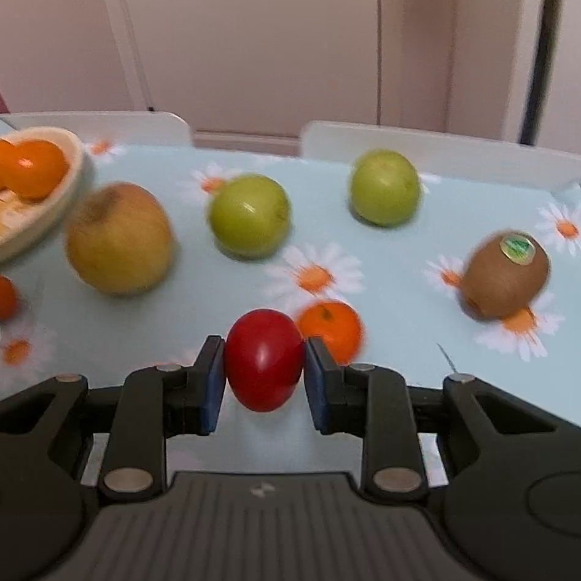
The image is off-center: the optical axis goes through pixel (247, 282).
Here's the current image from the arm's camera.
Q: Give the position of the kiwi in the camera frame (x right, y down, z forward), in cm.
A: (14.2, 2.1, 23.7)
